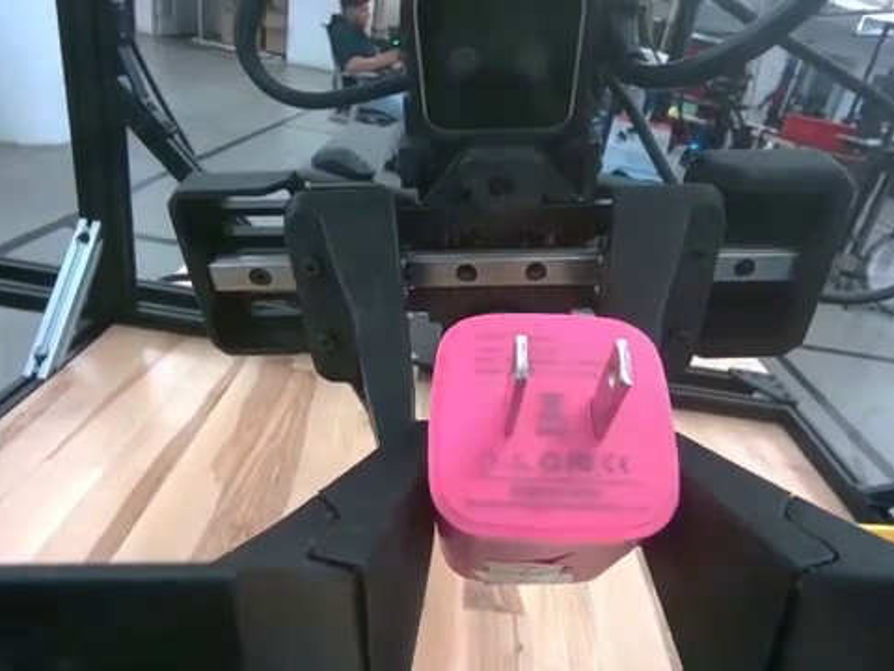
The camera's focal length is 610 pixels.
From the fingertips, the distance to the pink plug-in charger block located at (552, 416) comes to 1.0 inches.
